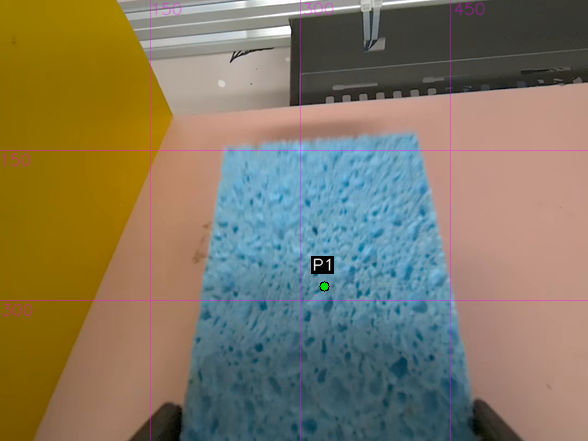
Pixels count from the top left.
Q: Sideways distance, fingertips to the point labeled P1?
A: 0.3 centimetres to the right
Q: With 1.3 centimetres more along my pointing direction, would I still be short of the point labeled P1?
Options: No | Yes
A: Yes
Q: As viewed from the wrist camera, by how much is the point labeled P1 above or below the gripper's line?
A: 1.9 centimetres up
